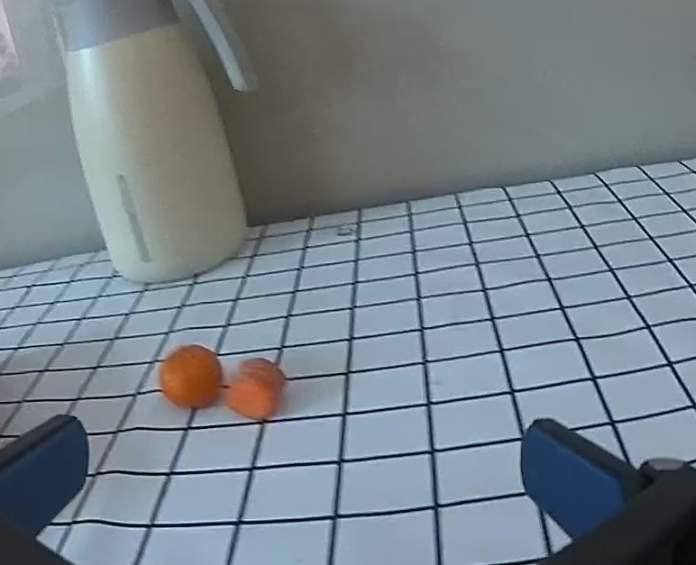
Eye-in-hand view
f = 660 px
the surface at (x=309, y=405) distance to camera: 15.0 in
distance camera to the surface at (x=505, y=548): 10.3 in
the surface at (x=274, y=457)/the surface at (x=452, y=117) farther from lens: the surface at (x=452, y=117)
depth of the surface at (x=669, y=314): 15.2 in
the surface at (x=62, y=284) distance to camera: 24.1 in
